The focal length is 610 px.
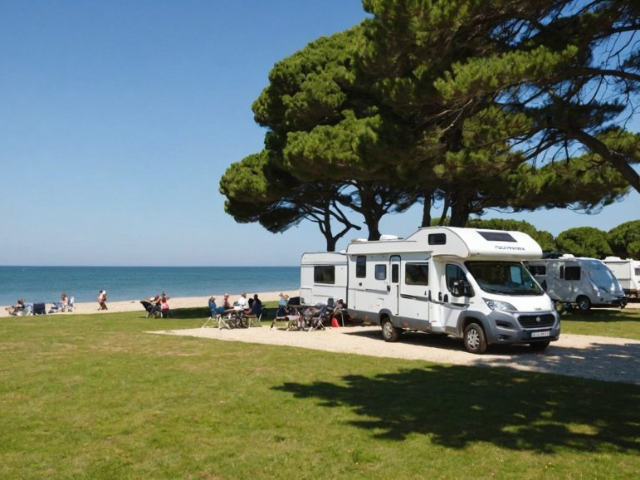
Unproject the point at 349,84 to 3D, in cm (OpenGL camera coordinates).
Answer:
(98, 516, -2043)

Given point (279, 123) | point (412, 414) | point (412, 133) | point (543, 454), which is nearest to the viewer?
point (543, 454)

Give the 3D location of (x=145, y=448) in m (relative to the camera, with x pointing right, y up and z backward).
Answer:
(-1.65, -1.96, -5.71)

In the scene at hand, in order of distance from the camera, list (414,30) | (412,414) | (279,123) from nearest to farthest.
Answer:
(412,414), (414,30), (279,123)

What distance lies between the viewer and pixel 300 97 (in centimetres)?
2126

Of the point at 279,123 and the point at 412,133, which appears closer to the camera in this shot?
the point at 412,133

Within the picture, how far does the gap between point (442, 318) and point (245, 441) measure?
26.7 feet

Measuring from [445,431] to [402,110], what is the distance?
21.3 ft

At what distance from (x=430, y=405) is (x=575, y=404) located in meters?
1.82

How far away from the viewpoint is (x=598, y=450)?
18.9ft

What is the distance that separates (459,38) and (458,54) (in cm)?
36

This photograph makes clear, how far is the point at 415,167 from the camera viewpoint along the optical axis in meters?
15.7

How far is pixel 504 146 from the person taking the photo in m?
11.3

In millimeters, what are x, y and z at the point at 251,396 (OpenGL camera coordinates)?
(-885, -2028, -7916)

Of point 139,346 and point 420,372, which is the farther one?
point 139,346

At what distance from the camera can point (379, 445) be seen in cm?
588

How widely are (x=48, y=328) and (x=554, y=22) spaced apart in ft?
49.5

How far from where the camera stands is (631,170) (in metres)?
6.43

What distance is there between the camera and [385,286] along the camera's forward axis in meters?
15.2

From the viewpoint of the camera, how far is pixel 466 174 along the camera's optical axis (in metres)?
14.3

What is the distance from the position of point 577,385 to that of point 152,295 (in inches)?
2348

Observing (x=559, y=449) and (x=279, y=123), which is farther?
(x=279, y=123)

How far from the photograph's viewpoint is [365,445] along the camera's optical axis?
5869 mm
